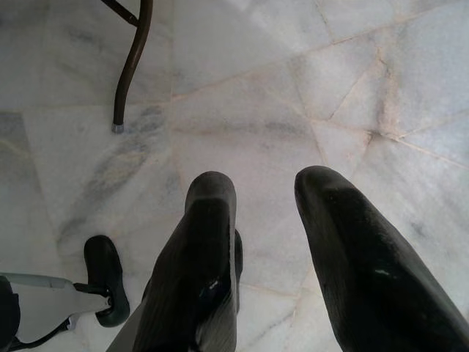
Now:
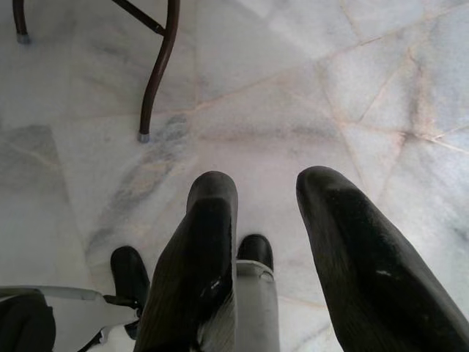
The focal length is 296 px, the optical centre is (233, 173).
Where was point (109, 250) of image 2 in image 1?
[82, 239]
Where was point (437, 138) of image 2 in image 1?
[400, 137]
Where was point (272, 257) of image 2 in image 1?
[241, 248]
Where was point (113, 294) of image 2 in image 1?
[85, 282]
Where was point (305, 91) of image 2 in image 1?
[279, 87]
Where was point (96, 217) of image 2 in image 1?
[68, 206]
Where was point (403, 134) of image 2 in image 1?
[369, 133]
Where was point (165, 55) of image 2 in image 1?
[139, 46]
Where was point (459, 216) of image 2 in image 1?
[416, 212]
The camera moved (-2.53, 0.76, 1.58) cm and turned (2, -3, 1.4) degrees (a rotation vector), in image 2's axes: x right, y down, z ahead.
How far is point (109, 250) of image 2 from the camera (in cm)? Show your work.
Same point in image 1: (82, 239)
Lens distortion: small
Corrected for the turn = (82, 239) rotated by (-2, 3, -1.4) degrees = (102, 252)
Disparity in x = 102 - 109 = -7 px, too small to triangulate
Estimated depth: about 64.7 cm
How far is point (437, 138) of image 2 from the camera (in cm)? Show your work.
Same point in image 1: (400, 137)
Lens distortion: small
Corrected for the turn = (400, 137) rotated by (-2, 3, -1.4) degrees = (420, 142)
Disparity in x = 420 - 437 = -17 px
Pixels from centre = 420 - 233 = 187 px
Depth = (focal length * move right - pixels from centre * move ahead) / disparity = (296 * (-2.53) - 187 * 1.58) / (-17) = (-748.88 - 295.46) / (-17) = -1044.34 / (-17) = 61.4 cm
